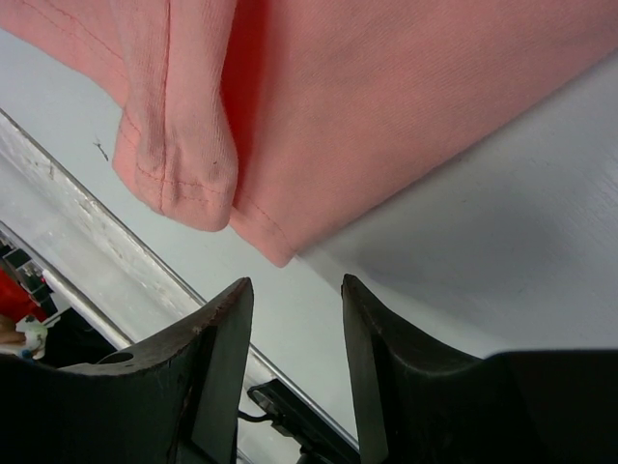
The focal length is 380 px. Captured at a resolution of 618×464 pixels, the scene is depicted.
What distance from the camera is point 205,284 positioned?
272mm

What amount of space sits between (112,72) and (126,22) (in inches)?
2.44

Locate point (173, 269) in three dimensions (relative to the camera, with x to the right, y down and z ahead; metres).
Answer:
(-0.104, 0.026, 0.289)

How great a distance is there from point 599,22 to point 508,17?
0.045ft

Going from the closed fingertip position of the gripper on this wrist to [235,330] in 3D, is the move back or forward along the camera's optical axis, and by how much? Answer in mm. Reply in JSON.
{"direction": "back", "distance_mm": 40}

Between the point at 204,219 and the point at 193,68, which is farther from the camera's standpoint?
the point at 204,219

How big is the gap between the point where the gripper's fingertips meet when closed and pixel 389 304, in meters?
0.041

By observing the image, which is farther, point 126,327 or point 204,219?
point 126,327

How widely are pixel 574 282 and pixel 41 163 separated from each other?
1.178 ft

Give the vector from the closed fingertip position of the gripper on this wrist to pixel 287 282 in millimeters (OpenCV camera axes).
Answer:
(-7, 6, 50)

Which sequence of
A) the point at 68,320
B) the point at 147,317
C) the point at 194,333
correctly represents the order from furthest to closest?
the point at 68,320
the point at 147,317
the point at 194,333

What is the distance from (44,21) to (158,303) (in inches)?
10.24

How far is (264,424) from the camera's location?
42.2 cm

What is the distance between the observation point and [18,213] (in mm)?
544

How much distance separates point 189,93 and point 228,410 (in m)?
0.084

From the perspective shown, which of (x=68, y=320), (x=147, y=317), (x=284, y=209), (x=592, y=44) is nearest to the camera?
(x=592, y=44)

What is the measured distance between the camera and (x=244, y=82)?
0.369ft

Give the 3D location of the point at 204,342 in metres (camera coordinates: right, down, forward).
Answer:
(-0.024, 0.024, 0.085)

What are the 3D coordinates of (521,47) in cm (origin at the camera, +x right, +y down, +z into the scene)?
(3.9, -3.5, 7.0)

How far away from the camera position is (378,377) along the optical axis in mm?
69

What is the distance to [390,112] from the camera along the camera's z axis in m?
0.093

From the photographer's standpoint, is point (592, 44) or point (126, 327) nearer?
point (592, 44)

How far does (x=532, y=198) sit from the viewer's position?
0.096 meters

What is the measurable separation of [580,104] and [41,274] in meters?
0.870

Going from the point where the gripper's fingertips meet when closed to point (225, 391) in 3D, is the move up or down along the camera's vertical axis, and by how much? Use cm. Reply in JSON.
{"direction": "down", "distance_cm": 2.0}

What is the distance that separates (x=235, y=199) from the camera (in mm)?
152

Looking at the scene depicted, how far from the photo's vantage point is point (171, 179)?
129 millimetres
